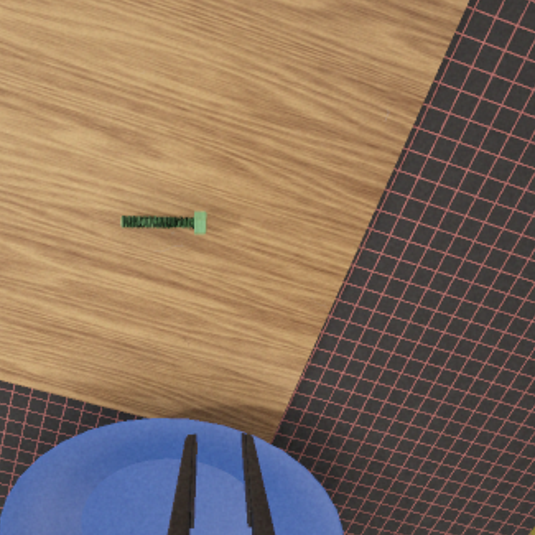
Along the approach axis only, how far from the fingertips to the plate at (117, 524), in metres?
0.117
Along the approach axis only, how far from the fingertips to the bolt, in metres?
0.112
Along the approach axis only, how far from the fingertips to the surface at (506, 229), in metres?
0.120
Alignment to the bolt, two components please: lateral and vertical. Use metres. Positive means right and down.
[-0.022, -0.025]
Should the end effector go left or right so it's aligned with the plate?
left
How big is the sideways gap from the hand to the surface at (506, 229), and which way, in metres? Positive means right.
0.135
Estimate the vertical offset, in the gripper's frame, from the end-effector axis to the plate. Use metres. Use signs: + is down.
0.163
